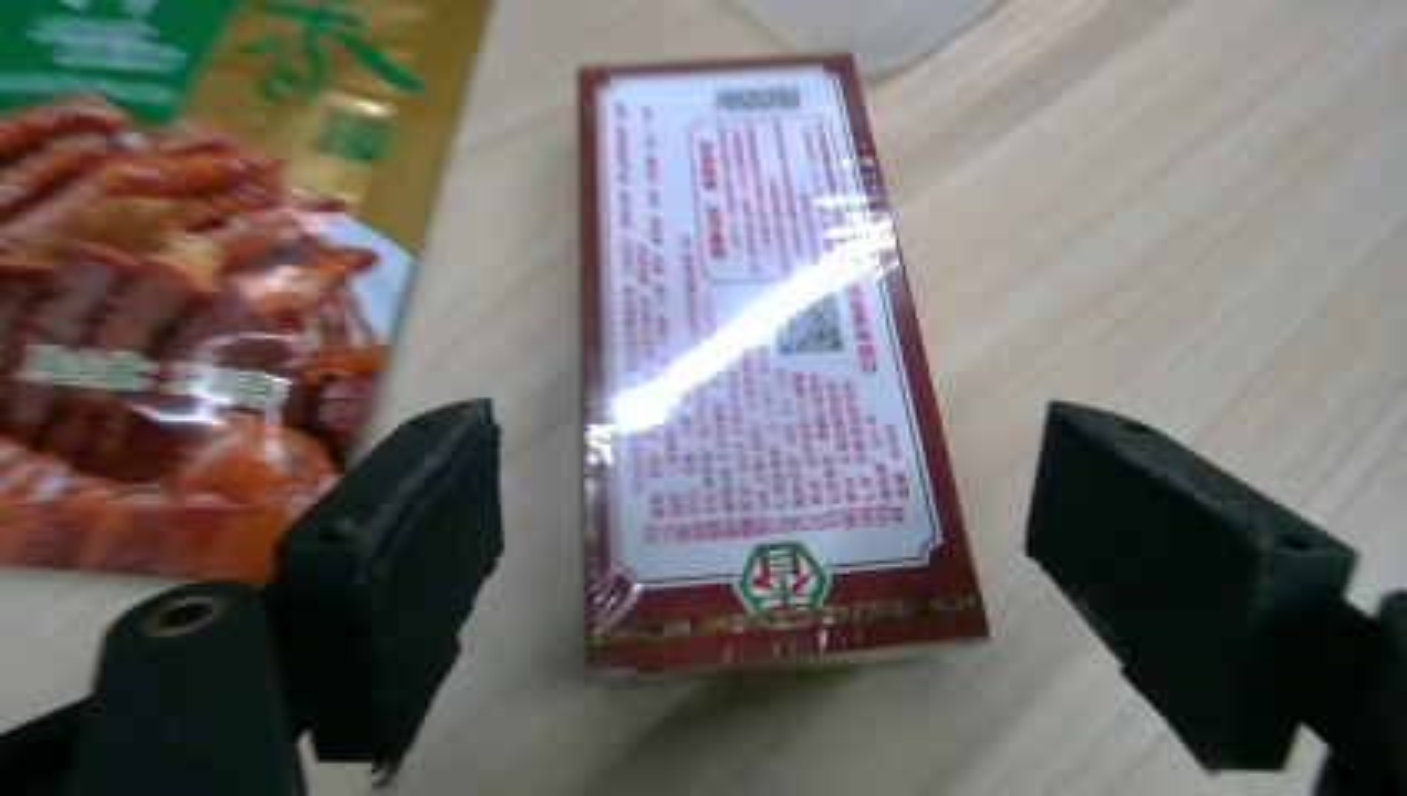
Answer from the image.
(1) Does dragging the packet located at (x=227, y=127) leftward take it away from the middle of the image?
Solution: yes
(2) Viewed in portrait after a clockwise quarter-turn, does the packet located at (x=227, y=127) lie toward the top or bottom?
Solution: top
